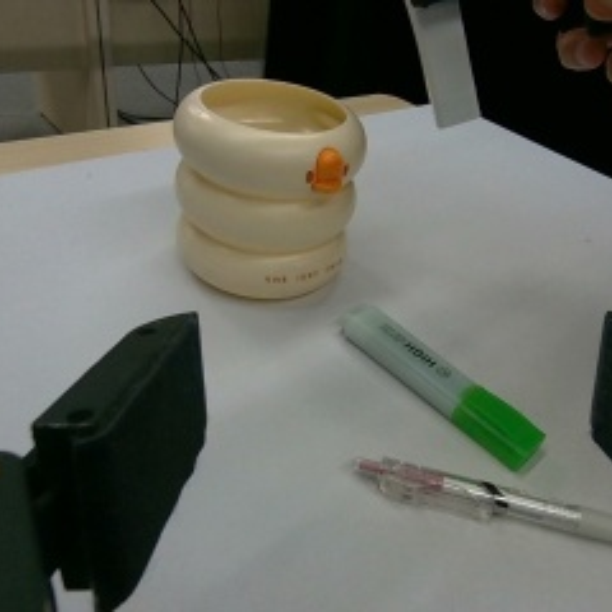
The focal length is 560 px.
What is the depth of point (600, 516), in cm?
23.3
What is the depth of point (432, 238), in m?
0.41
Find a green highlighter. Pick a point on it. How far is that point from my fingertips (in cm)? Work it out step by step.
Where the fingertips would meet: pixel (403, 342), depth ≈ 11.4 cm
Green highlighter: pixel (483, 414), depth ≈ 26.3 cm
Forward = object depth − fingertip depth = 26.3 − 11.4 = 14.9 cm
Right of the fingertips ≈ 5.0 cm
Down from the fingertips ≈ 4.4 cm
Total distance = √(forward² + right² + down²) = √(14.9² + 5.0² + 4.4²) = 16.3 cm
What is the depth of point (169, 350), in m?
0.08
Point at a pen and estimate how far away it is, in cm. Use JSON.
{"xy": [419, 485], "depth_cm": 23.3}
